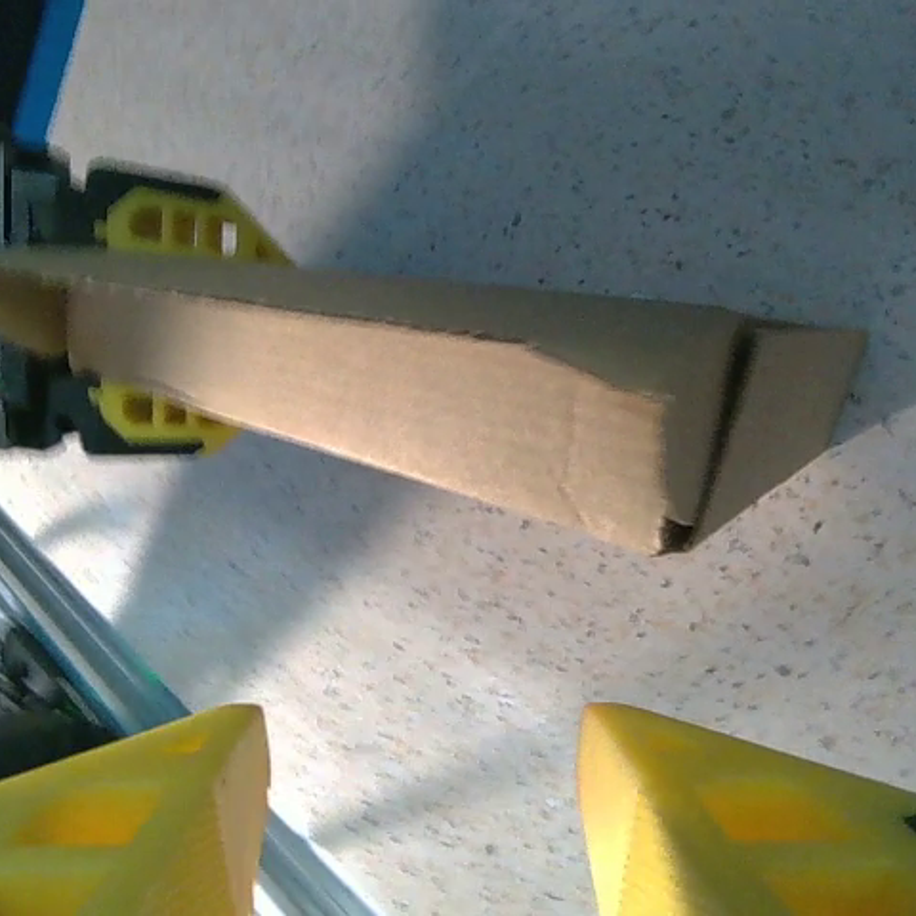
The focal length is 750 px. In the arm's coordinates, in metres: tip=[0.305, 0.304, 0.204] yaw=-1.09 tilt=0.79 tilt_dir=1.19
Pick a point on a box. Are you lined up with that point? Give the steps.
Box: pixel (630, 420)
Going straight down, the gripper lands at: (737, 617)
Offset right in the picture ≈ 0.016 m (measured parallel to the ground, though from here the point appears left of the landing spot)
Offset up in the picture ≈ 0.044 m
Picture right, in the arm's axes = (cos(yaw), sin(yaw)) = (cos(-1.09), sin(-1.09)) = (0.462, -0.887)
Picture up, in the arm's axes = (-sin(yaw), cos(yaw)) = (0.887, 0.462)
Move = offset right · picture right + offset up · picture up = 0.016 · (0.462, -0.887) + 0.044 · (0.887, 0.462) = (0.046, 0.006) m
Goal = tip + move = (0.305, 0.304) + (0.046, 0.006) = (0.351, 0.310) m
Length of the move = √(0.046² + 0.006²) = 0.046 m
Lined up (within 0.02 m)? 0.046 ≥ 0.02, so no
